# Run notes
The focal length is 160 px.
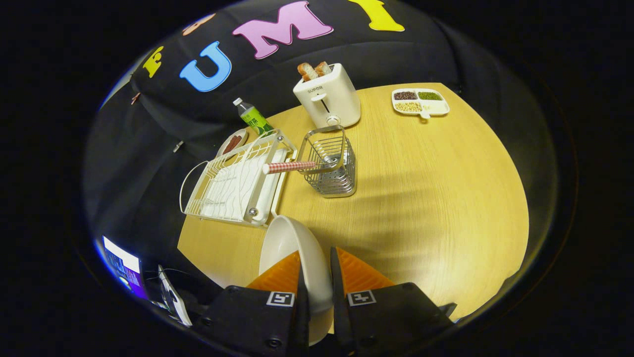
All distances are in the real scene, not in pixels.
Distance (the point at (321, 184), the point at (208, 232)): 43 centimetres.
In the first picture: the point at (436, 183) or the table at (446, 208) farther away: The point at (436, 183).
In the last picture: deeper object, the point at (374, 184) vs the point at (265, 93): The point at (265, 93).
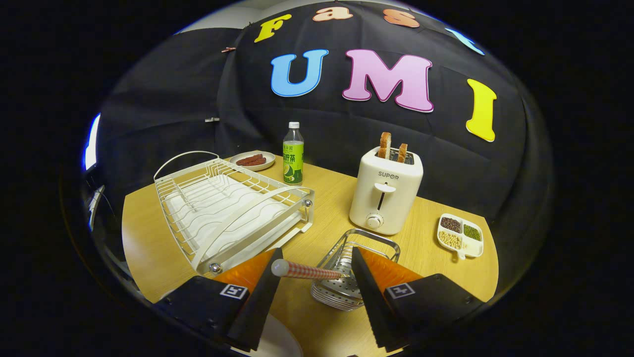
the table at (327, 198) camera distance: 43 centimetres.
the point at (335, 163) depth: 68 centimetres.
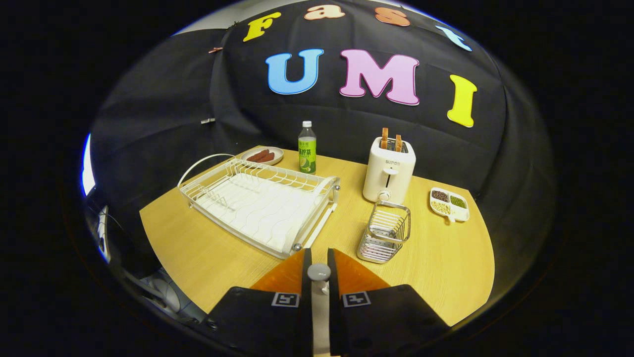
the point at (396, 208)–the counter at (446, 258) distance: 21 centimetres.
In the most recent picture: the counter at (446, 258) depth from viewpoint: 24 centimetres.
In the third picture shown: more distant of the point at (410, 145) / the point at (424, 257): The point at (410, 145).
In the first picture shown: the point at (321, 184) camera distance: 26 centimetres.
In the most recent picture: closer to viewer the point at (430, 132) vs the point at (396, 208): The point at (396, 208).
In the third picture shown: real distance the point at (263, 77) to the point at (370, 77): 55 centimetres.
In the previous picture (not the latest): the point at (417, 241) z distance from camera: 28 centimetres.
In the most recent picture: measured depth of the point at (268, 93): 68 centimetres.
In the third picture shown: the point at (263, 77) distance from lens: 63 centimetres.
